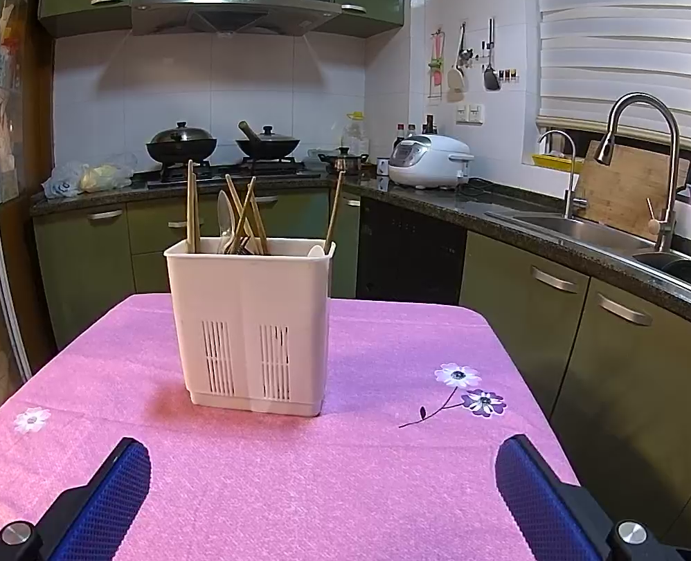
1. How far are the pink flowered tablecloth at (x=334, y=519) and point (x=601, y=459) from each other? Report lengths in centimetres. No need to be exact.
77 cm
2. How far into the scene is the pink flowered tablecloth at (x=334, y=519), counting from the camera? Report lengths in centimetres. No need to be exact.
27 cm
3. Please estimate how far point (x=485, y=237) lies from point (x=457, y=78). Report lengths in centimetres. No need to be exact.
115 cm
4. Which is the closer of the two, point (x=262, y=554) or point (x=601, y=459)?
point (x=262, y=554)
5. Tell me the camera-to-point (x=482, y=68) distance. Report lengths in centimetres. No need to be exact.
167 cm
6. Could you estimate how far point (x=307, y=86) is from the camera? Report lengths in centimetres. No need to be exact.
223 cm
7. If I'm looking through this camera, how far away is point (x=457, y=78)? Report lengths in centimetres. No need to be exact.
182 cm
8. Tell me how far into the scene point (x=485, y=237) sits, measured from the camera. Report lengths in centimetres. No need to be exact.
106 cm
